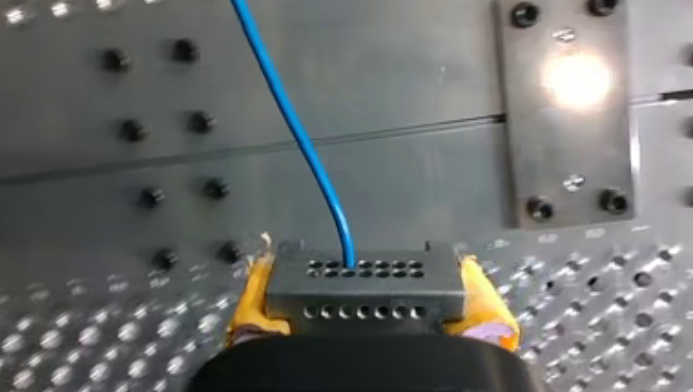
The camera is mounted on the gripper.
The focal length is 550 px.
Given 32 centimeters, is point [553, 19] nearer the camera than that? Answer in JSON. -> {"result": true}
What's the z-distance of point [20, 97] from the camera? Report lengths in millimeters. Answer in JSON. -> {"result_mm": 243}
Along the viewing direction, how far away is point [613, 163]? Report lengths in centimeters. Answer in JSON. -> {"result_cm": 22.9}
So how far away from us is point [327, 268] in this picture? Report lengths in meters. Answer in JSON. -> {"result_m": 0.119}
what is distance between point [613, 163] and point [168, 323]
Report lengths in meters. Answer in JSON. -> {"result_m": 0.213}
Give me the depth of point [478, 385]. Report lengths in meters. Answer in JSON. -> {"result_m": 0.076}
